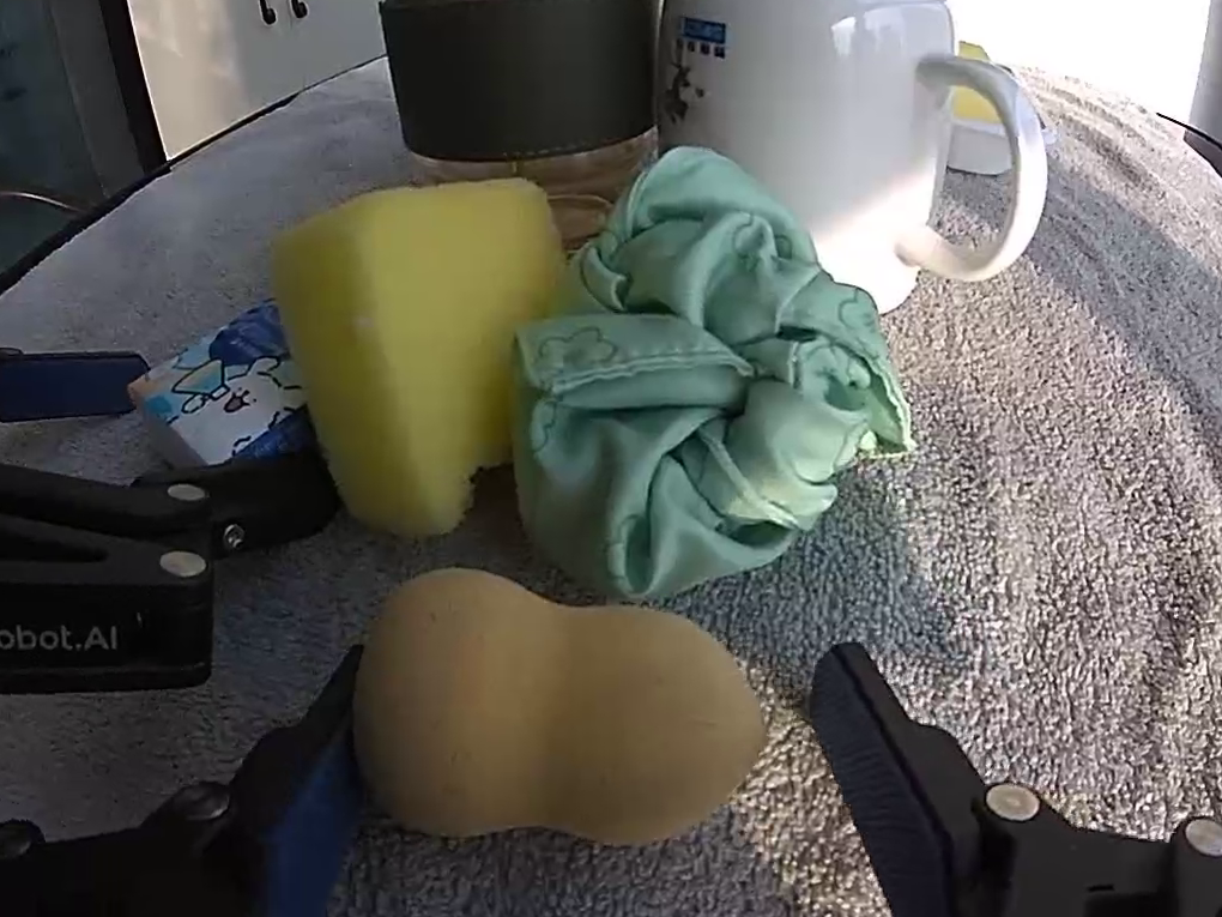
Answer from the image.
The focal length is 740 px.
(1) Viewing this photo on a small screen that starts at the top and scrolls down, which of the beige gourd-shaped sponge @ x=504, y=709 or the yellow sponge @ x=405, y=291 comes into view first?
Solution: the yellow sponge
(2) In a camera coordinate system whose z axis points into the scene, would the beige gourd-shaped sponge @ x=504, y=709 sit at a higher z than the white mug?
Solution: no
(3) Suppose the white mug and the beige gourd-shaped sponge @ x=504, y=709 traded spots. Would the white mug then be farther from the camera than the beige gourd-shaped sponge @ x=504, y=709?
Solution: no
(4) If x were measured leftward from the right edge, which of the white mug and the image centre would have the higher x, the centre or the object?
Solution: the centre
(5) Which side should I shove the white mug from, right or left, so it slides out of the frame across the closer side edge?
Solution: left
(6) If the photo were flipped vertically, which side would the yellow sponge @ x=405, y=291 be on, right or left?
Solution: left
